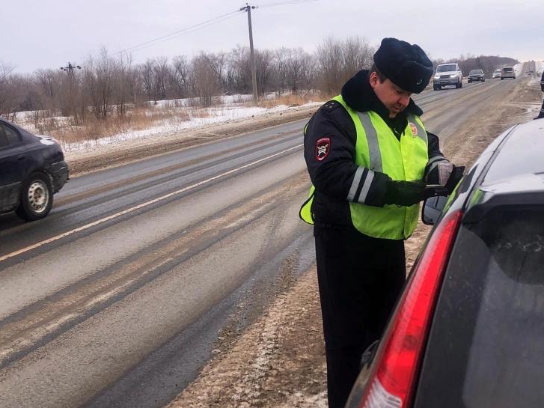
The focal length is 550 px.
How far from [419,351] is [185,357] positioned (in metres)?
2.81

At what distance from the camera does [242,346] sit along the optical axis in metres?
3.92

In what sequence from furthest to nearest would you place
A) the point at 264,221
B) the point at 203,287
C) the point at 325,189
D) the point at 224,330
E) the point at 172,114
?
1. the point at 172,114
2. the point at 264,221
3. the point at 203,287
4. the point at 224,330
5. the point at 325,189

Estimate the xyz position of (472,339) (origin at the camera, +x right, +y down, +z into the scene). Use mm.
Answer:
(461, 311, 1266)

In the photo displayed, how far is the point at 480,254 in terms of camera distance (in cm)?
131

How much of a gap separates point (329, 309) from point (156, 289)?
2.81 metres

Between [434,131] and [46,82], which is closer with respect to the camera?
[434,131]

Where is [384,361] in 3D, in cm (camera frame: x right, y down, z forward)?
(28, 39, 137)

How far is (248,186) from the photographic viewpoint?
968 cm

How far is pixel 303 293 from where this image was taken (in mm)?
4823

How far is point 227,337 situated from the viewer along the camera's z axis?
410cm

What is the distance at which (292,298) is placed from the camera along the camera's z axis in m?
4.73

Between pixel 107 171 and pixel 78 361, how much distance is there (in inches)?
358

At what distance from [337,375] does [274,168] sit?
913 centimetres

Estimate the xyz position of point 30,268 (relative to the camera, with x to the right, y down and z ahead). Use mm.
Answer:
(-2584, 688, 5805)

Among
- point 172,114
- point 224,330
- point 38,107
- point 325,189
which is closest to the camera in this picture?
point 325,189

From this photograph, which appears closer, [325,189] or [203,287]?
[325,189]

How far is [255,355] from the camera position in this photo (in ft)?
12.3

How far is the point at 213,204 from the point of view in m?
8.42

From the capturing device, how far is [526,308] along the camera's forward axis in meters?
1.26

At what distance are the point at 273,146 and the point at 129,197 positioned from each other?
22.6ft

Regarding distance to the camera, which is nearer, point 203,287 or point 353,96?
point 353,96

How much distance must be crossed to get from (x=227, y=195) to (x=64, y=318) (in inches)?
188
